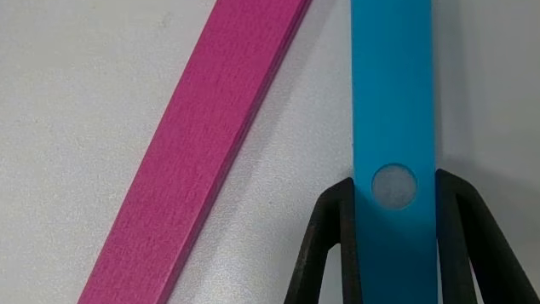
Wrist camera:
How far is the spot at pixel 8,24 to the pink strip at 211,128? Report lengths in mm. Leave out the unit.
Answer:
60
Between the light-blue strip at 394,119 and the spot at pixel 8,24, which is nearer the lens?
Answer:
light-blue strip at 394,119
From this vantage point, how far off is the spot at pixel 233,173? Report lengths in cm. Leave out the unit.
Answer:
13.9
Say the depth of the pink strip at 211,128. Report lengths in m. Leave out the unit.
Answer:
0.134
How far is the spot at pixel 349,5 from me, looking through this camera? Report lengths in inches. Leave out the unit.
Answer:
5.3
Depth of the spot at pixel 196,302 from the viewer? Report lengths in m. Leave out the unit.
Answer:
0.138
